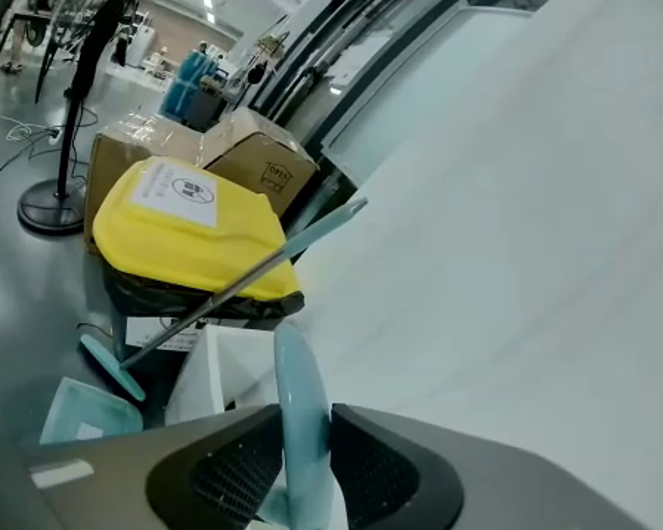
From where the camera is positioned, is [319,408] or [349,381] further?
[349,381]

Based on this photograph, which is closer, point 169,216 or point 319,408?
point 319,408

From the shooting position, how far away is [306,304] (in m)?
0.432

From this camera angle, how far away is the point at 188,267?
28.5 centimetres

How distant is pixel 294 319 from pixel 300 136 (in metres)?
1.405

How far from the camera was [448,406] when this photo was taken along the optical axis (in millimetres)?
221

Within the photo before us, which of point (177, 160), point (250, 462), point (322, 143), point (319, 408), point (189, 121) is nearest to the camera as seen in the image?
point (250, 462)

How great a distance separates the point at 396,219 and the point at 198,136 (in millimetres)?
1015

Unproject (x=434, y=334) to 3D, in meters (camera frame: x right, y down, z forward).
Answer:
(0.133, 0.085, 0.263)

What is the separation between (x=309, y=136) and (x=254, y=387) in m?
1.233

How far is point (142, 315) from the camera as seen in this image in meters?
0.294

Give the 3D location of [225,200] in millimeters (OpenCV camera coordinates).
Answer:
(-223, -144, 443)

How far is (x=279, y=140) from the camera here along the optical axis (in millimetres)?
706

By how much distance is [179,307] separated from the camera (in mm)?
301

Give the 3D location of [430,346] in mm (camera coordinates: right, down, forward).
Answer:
(128, 100, 262)

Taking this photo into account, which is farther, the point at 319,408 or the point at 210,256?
the point at 210,256

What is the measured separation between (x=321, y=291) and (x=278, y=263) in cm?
14.6

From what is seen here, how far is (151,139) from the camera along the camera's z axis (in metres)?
0.577

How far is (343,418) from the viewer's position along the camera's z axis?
0.284ft

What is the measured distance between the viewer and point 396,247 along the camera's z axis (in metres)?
0.337

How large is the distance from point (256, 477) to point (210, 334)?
0.792 feet

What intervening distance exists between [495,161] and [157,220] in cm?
48.4

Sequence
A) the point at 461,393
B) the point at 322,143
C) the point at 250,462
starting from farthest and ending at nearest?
the point at 322,143 → the point at 461,393 → the point at 250,462
